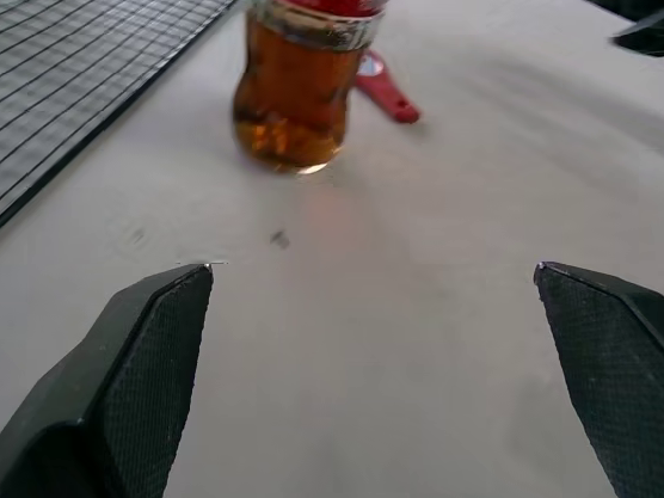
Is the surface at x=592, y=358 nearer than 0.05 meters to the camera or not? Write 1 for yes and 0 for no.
0
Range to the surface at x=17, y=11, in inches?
About 9.5 inches
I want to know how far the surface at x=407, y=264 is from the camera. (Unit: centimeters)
About 18.7 centimeters
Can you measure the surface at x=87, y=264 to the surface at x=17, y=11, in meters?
About 0.176 meters
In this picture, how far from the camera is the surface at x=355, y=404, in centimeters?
About 14.1 centimeters
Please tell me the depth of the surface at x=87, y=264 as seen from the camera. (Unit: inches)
About 6.0 inches
